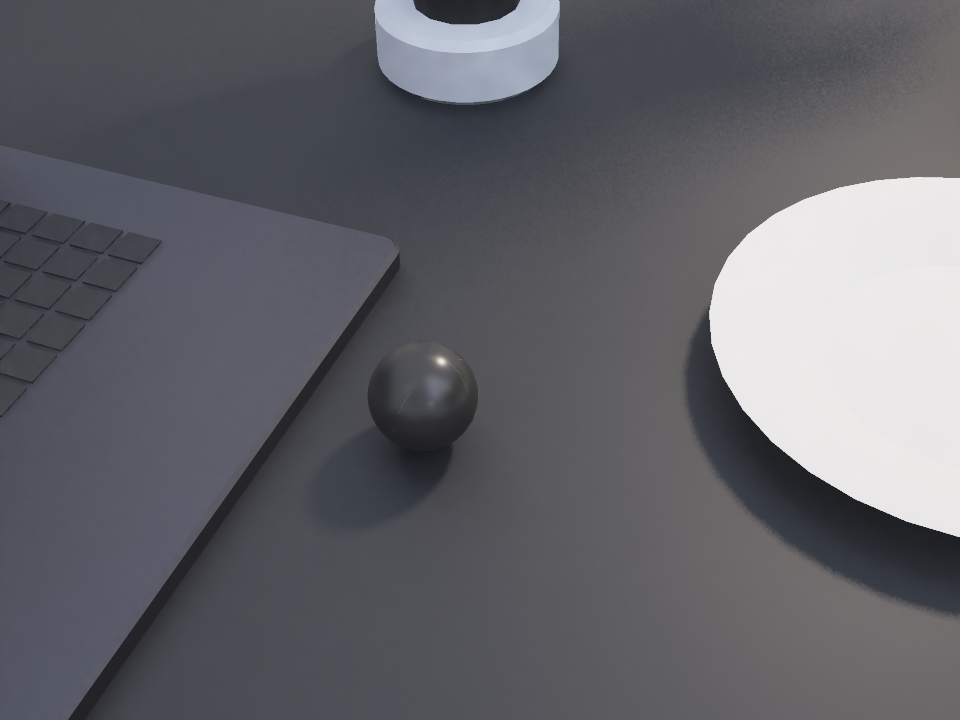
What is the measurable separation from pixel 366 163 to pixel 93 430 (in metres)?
0.20

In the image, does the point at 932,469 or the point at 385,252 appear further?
the point at 385,252

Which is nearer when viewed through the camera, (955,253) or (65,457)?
(65,457)

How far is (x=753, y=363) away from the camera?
1.721ft

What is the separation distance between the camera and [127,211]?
0.60 m

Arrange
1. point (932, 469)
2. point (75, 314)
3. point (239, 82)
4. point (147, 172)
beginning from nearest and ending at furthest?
point (932, 469) < point (75, 314) < point (147, 172) < point (239, 82)

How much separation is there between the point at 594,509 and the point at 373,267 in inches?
5.81

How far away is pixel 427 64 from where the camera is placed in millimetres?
669

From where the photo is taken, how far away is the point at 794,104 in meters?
0.68

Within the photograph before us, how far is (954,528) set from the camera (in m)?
0.46

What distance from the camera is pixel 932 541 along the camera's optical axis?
1.571 ft

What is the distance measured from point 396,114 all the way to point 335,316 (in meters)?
0.16

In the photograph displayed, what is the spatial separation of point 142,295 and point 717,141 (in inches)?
10.79

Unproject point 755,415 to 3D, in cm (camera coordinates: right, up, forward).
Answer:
(9.8, -2.0, 50.0)

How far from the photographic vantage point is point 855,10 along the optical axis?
0.74 metres

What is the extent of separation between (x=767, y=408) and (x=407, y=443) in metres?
0.13

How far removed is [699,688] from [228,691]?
147mm

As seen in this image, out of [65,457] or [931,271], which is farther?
[931,271]

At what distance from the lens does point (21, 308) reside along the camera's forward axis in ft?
1.83

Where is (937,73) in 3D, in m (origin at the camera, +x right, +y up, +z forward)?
(0.227, 0.142, 0.698)

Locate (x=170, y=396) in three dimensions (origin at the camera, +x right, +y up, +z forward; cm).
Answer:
(-11.4, -1.3, 52.0)

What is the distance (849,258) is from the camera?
578 mm

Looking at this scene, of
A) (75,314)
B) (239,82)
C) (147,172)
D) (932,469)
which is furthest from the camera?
(239,82)
